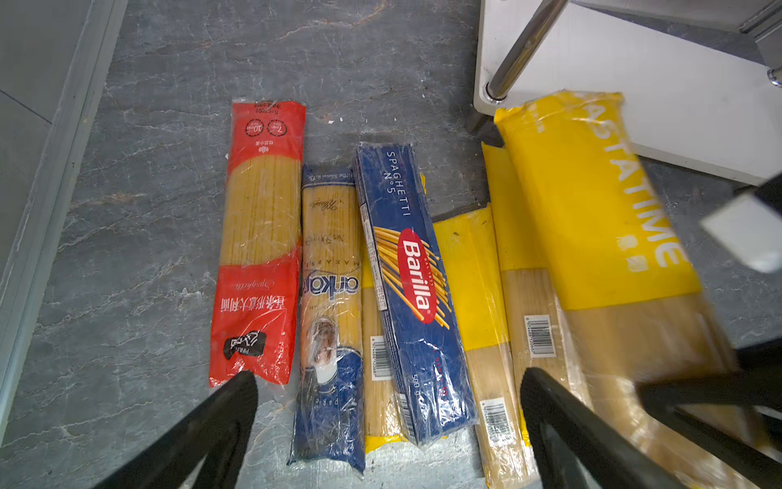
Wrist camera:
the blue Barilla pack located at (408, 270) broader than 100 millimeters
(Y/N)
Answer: N
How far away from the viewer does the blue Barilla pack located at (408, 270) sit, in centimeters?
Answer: 26 centimeters
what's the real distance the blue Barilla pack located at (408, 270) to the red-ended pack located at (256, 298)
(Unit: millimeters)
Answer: 148 millimeters
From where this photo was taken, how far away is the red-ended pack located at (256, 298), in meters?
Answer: 0.26 meters
